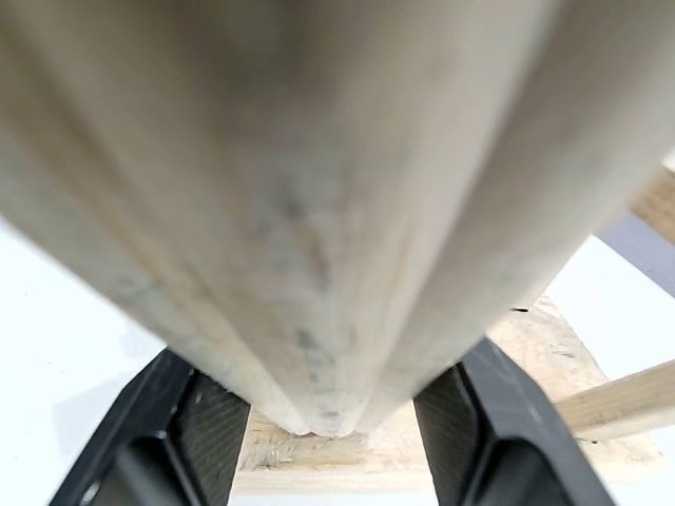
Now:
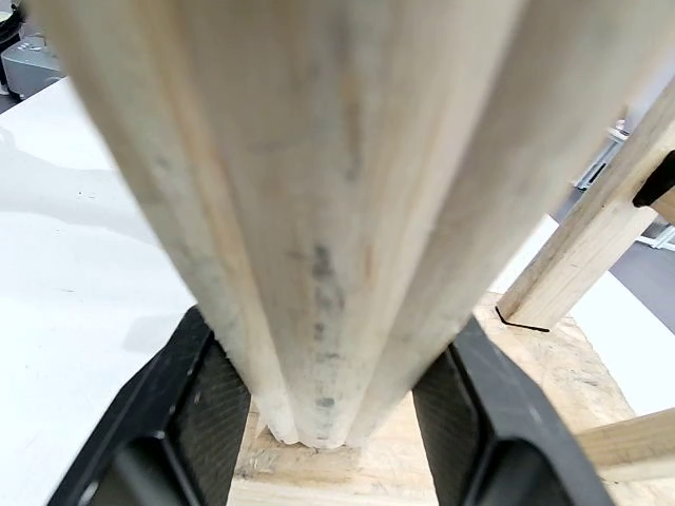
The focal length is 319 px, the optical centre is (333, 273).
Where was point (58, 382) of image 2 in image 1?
[60, 456]
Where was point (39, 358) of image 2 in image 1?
[35, 434]
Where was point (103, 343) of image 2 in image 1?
[99, 404]
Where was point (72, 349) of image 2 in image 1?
[67, 417]
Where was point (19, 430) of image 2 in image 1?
out of view
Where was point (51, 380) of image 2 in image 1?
[52, 455]
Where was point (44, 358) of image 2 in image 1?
[41, 433]
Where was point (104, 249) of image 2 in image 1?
[80, 299]
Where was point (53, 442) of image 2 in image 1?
out of view
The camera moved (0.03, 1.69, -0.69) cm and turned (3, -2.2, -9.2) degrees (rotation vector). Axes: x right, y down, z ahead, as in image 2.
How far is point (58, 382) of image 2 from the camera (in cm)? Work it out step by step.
In image 1: (60, 456)
Lens distortion: small
Without the rotation = (60, 456) rotated by (-3, 2.2, 9.2) degrees = (47, 427)
Parallax in y = 427 - 382 = 45 px
Pixels from centre = 427 - 273 = 154 px
Depth = (focal length · move down - pixels from centre · move ahead) / parallax = (319 · 1.69 - 154 · (-0.69)) / 45 = (539.11 - (-106.26)) / 45 = 645.37 / 45 = 14.3 cm
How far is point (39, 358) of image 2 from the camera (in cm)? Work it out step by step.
In image 1: (35, 434)
Lens distortion: small
Without the rotation = (35, 434) rotated by (-3, 2.2, 9.2) degrees = (28, 400)
Parallax in y = 400 - 358 = 42 px
Pixels from centre = 400 - 273 = 127 px
Depth = (focal length · move down - pixels from centre · move ahead) / parallax = (319 · 1.69 - 127 · (-0.69)) / 42 = (539.11 - (-87.63)) / 42 = 626.74 / 42 = 14.9 cm
